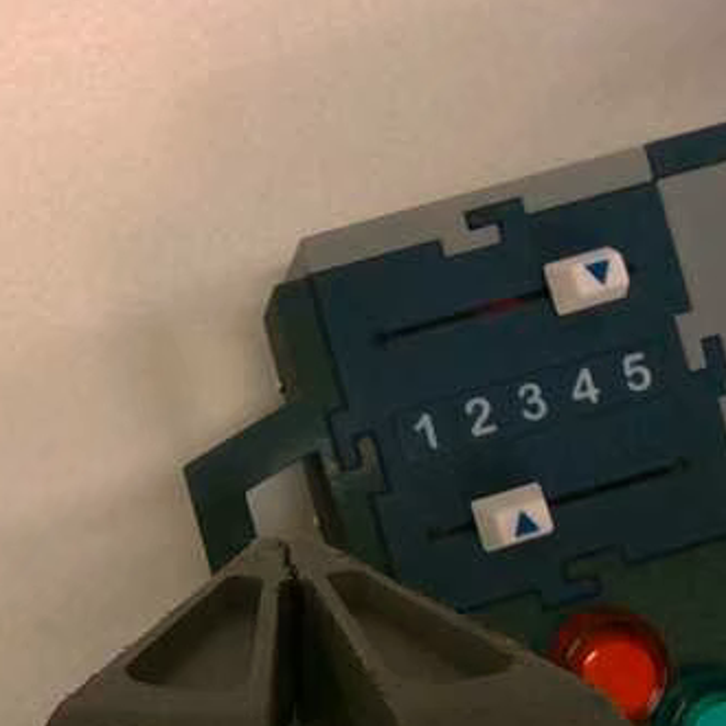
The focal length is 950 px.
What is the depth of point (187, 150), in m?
0.346
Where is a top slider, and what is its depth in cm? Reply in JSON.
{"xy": [588, 277], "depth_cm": 24.3}
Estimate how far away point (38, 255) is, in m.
0.346
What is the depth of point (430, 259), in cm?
25.9
